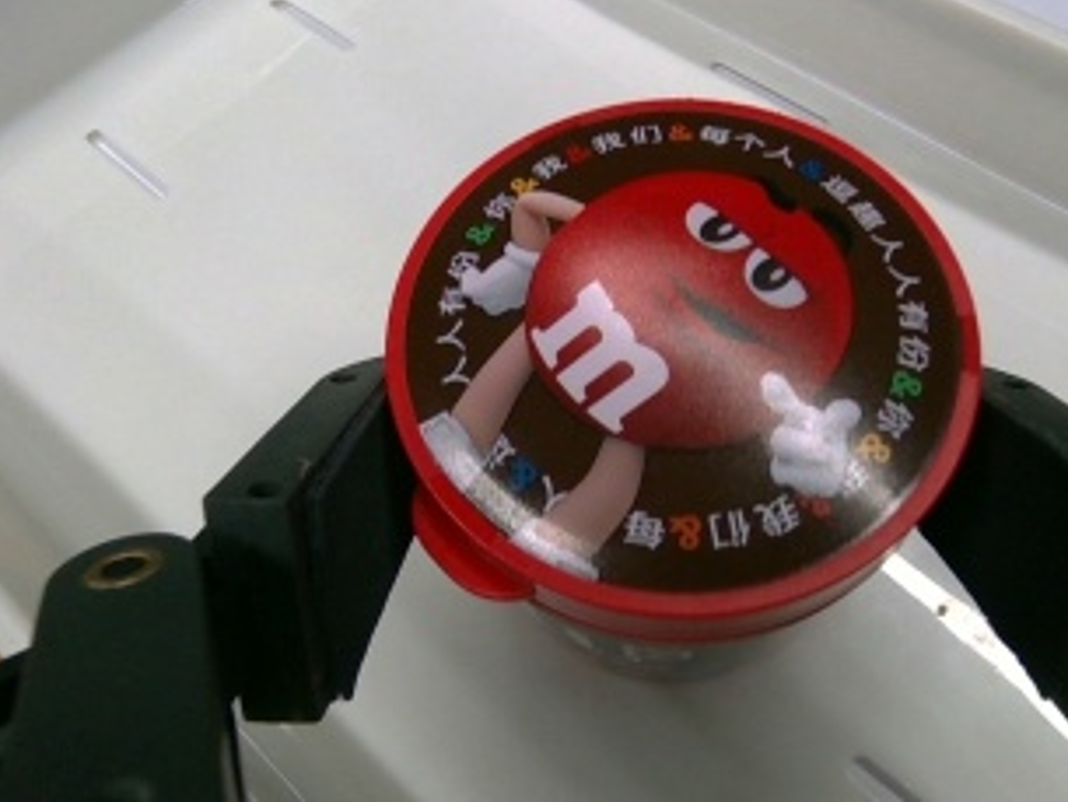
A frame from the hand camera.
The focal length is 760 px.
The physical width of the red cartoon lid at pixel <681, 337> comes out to sixty-two millimetres.
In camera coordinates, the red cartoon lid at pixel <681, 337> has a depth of eighty-two millimetres.
